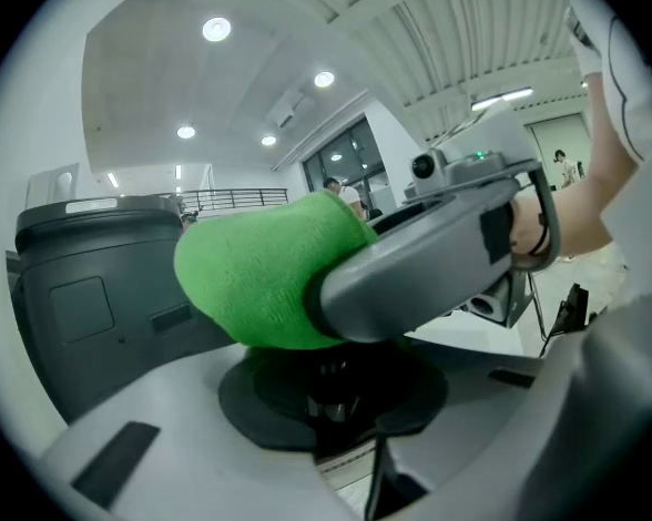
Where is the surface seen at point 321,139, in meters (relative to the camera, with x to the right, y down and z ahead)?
(-0.176, -3.985, 4.684)

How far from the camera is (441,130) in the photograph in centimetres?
261.4

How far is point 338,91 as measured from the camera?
10.527ft

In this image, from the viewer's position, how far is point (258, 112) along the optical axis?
137.72 inches

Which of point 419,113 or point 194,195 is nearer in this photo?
point 419,113

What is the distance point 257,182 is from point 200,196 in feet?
7.230

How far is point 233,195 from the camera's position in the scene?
16.885ft

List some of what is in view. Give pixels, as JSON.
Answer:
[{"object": "cloth", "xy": [258, 279]}]

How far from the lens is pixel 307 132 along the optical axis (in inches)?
183.29

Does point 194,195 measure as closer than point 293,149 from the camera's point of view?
Yes

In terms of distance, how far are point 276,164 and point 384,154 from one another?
4.281 m

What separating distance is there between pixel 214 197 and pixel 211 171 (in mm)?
954

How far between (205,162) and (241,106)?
7.549ft

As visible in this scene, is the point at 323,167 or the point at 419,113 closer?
the point at 419,113

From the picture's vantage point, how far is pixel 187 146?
3424mm

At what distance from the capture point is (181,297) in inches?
14.90

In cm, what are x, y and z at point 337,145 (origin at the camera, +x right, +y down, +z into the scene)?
(38.0, -379.8, 479.5)

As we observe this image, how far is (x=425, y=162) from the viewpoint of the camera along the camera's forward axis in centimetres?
10.7
